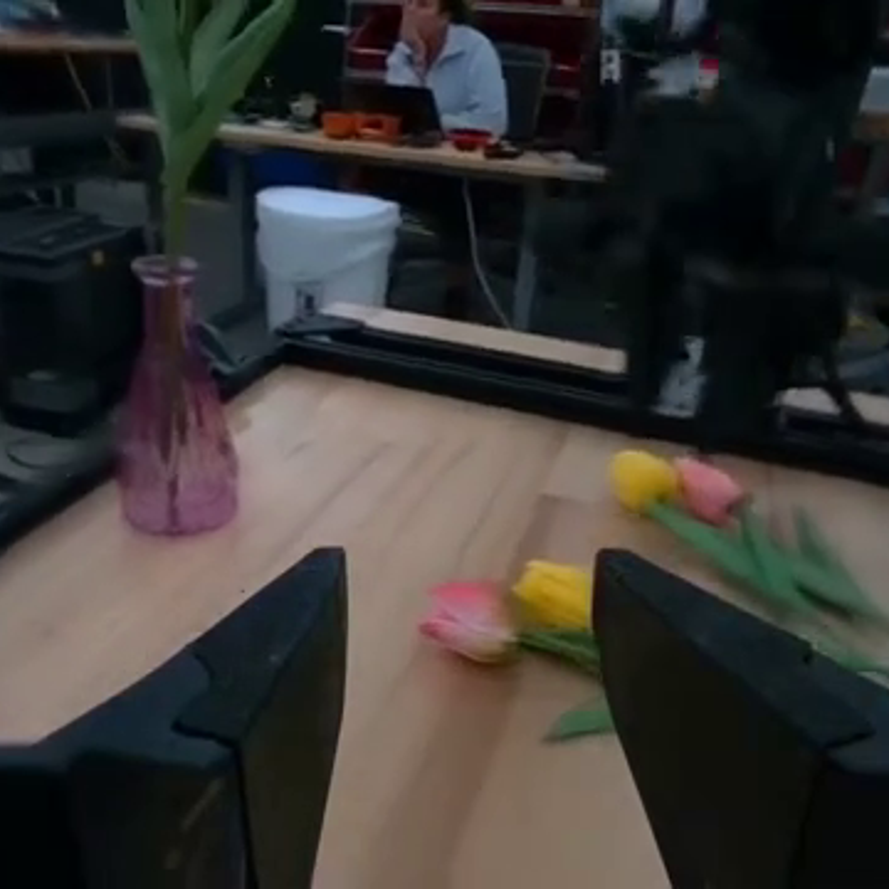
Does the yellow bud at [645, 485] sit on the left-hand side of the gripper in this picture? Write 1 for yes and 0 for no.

0

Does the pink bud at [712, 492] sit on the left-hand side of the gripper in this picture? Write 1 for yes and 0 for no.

0

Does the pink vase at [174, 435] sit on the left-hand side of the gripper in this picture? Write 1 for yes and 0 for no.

1

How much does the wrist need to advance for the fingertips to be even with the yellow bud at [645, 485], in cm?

Along where the gripper points, the separation between its tips and the yellow bud at [645, 485] is 35.1 cm.

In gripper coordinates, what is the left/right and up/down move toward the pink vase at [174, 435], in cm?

The in-plane displacement from the gripper axis to the pink vase at [174, 435] amounts to 13.7 cm left and 8.3 cm down.

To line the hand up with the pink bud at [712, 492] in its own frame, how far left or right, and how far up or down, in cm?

The sideways and vertical offset from the gripper's axis to the pink bud at [712, 492] is 17.0 cm right and 13.0 cm down.

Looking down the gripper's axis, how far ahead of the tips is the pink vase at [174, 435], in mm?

The remaining forward travel before the fingers are even with the pink vase at [174, 435] is 309 mm.

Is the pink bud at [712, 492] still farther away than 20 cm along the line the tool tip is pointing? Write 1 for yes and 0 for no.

1

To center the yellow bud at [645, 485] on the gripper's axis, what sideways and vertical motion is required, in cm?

The sideways and vertical offset from the gripper's axis to the yellow bud at [645, 485] is 13.2 cm right and 12.9 cm down.

